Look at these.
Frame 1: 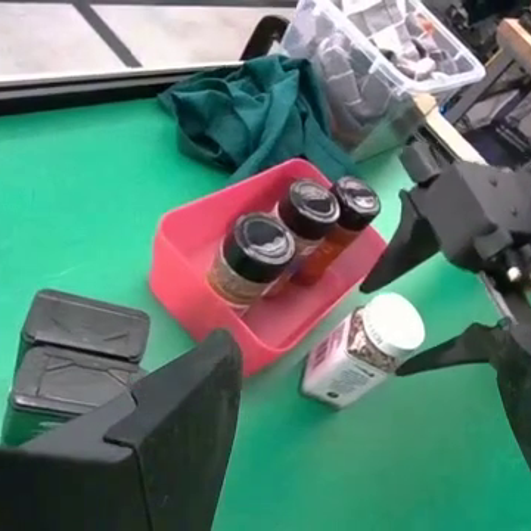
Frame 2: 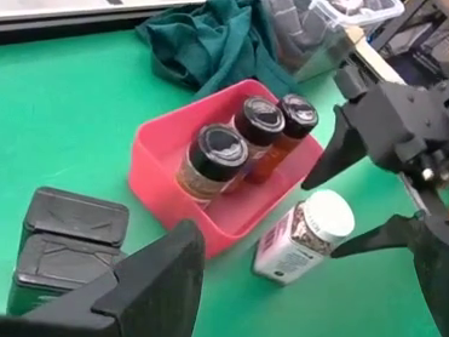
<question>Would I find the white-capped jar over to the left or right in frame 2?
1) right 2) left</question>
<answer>1)</answer>
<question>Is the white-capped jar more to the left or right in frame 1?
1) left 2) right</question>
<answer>2)</answer>
